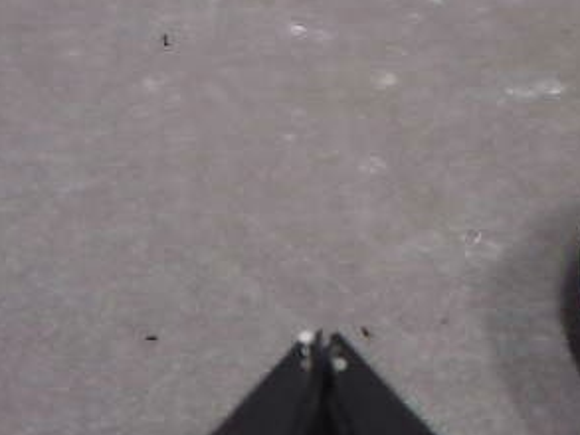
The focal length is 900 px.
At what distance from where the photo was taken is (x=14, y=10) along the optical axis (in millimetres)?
546

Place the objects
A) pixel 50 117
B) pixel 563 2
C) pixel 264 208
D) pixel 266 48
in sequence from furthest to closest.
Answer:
pixel 563 2
pixel 266 48
pixel 50 117
pixel 264 208

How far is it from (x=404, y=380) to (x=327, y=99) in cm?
20.0

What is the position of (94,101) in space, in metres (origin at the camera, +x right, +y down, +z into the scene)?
(-0.098, -0.058, 0.451)

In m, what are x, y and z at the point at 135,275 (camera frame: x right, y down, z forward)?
(-0.057, 0.022, 0.337)

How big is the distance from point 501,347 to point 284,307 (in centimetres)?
7.7

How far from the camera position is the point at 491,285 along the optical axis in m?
0.334

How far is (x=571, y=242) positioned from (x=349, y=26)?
232 mm

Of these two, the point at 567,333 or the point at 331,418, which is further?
the point at 567,333

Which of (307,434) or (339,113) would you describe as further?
(339,113)

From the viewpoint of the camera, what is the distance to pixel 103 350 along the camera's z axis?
1.000 ft

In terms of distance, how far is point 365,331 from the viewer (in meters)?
0.313

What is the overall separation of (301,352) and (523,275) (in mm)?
233

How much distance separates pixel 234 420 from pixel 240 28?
45.0cm

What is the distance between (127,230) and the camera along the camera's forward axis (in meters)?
0.361

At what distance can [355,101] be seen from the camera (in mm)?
456

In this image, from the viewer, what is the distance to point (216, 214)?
371 mm

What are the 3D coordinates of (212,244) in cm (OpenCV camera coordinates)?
(-3.0, 1.0, 35.4)

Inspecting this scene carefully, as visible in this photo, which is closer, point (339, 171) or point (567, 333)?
point (567, 333)

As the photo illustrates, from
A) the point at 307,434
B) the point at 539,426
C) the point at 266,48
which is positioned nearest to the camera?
the point at 307,434

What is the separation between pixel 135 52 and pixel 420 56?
160mm

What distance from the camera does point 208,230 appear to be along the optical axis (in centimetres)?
36.2

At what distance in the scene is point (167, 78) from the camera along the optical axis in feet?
1.555
